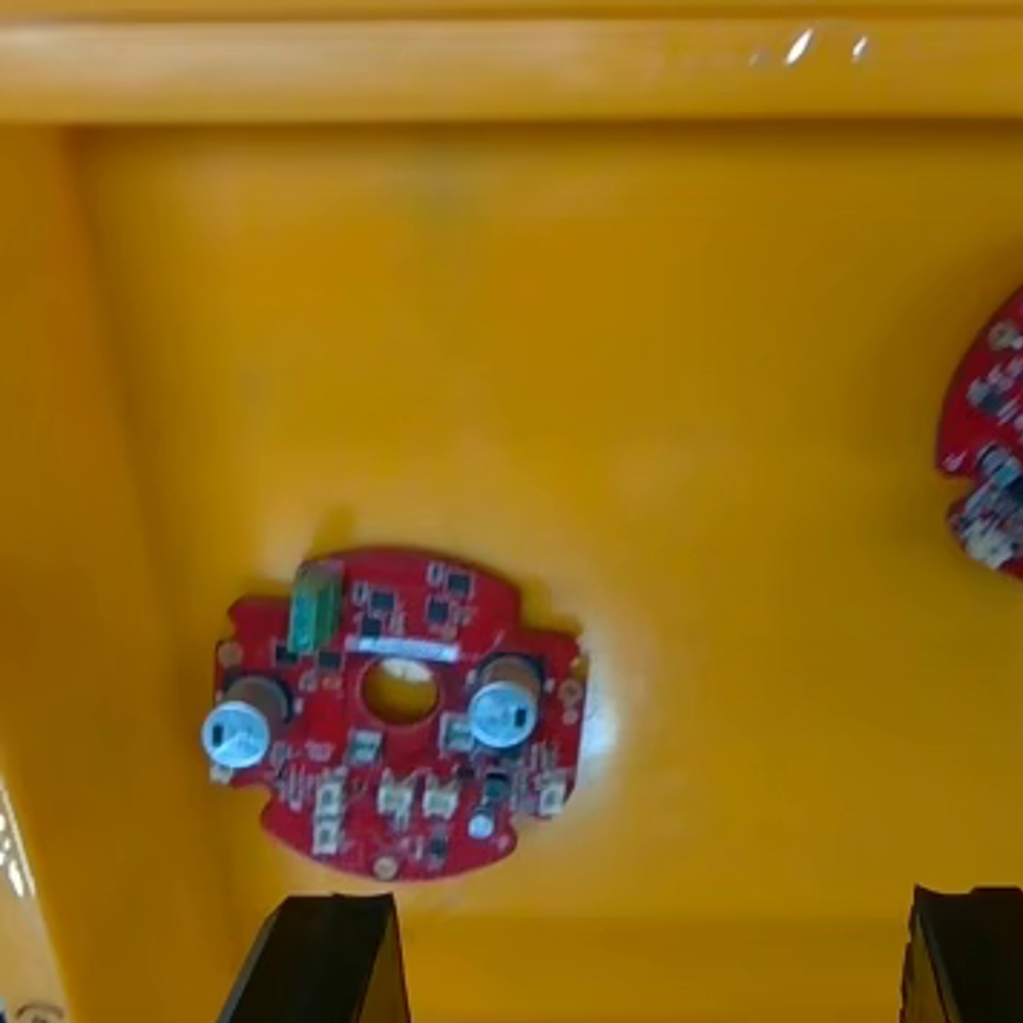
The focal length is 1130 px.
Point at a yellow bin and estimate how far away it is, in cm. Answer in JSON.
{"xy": [633, 99], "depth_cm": 17.2}
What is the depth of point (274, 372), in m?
0.26
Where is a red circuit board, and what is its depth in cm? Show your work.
Location: (331, 777)
Endpoints: (287, 712), (583, 720)
Size in the image = sqrt((583 - 287)**2 + (720 - 712)**2) = 296 px
Actual size ~ 7.3 cm
Distance = focal length * actual size / size in the image = 1130 * 7.3 / 296 = 27.9 cm
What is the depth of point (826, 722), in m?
0.29
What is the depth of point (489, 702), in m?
0.26
